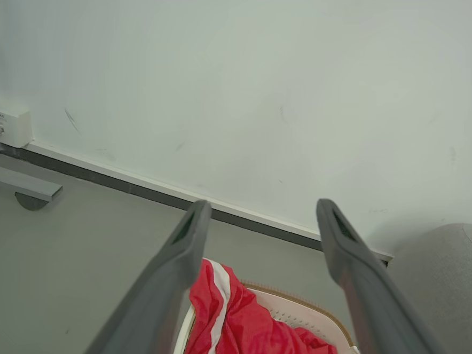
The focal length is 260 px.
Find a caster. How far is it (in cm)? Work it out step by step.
Position in the image: (32, 203)
Edges: (17, 199), (43, 207)
Size in pixels = sqrt((43 - 17)**2 + (207 - 199)**2) = 27 px
Physical size ~ 5.9 cm
Depth = focal length * physical size / size in pixels = 260 * 5.9 / 27 = 56.8 cm
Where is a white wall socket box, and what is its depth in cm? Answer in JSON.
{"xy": [4, 114], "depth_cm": 57.1}
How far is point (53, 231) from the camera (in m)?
0.574
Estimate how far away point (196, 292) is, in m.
0.385
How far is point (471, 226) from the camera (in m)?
0.585
